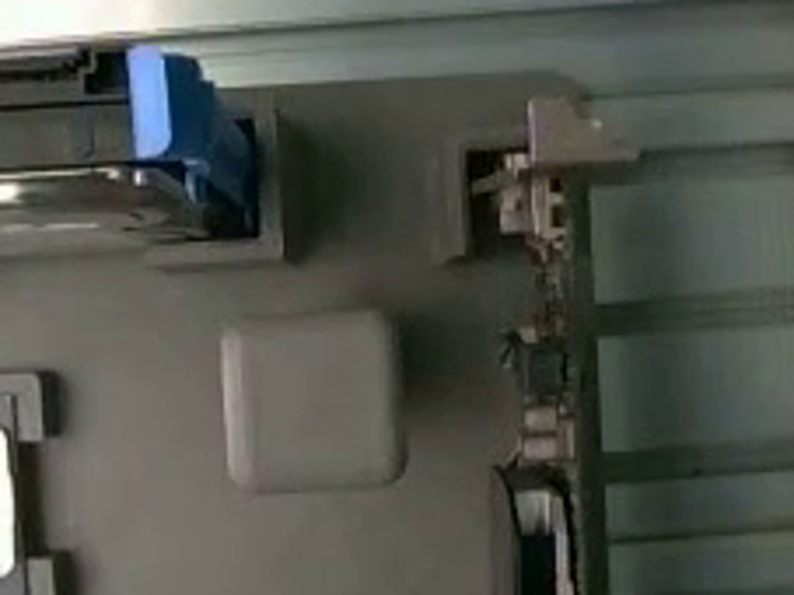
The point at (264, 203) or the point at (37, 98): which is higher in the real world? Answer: The point at (37, 98)
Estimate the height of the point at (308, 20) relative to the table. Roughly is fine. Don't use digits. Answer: Zero centimetres
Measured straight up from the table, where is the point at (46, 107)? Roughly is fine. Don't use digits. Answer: Fifteen centimetres
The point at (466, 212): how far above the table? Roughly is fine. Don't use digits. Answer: Four centimetres
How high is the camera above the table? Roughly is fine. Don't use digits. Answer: Thirty-seven centimetres
